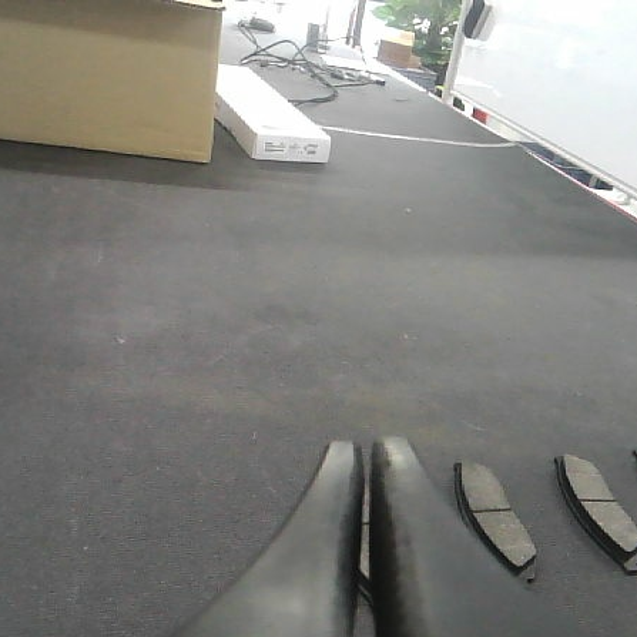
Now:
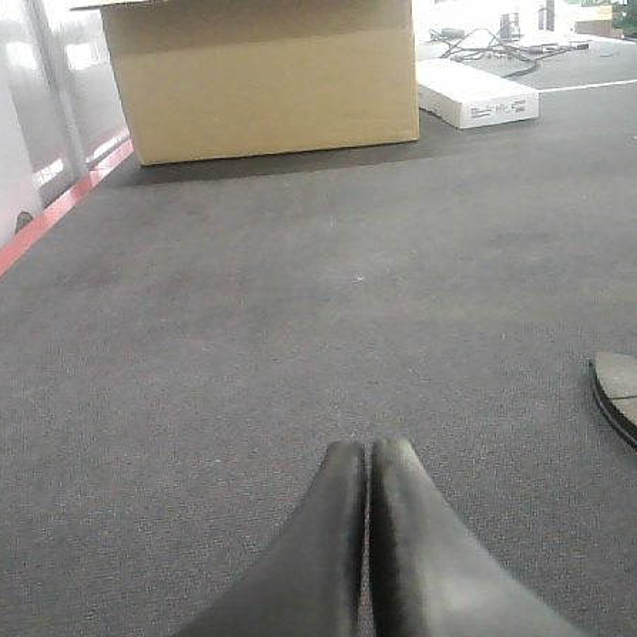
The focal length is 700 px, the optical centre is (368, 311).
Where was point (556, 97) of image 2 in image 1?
[346, 141]
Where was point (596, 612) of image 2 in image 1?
out of view
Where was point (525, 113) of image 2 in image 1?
[315, 156]
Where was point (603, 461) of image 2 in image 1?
hidden
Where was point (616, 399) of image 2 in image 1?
hidden
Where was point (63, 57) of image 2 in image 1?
out of view
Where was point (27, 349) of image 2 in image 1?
out of view
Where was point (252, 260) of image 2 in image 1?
[2, 294]
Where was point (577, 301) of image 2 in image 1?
[327, 400]
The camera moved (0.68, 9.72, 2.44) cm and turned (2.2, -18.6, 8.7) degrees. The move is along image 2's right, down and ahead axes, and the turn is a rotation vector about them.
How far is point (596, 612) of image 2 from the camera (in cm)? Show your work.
Same point in image 1: out of view, so can't triangulate
Depth by eye ~ 29.5 cm
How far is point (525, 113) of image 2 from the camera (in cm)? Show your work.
Same point in image 1: (315, 156)
Lens distortion: small
Without the rotation = (315, 156) rotated by (-2.2, 18.6, -8.7) degrees = (523, 173)
Shift in y = 173 - 113 = 60 px
Pixels from centre = 173 - 311 = -138 px
Depth = (focal length * move down - pixels from centre * move ahead) / shift = (700 * 9.72 - (-138) * 2.44) / 60 = (6804 - (-336.72)) / 60 = 7140.72 / 60 = 119.0 cm
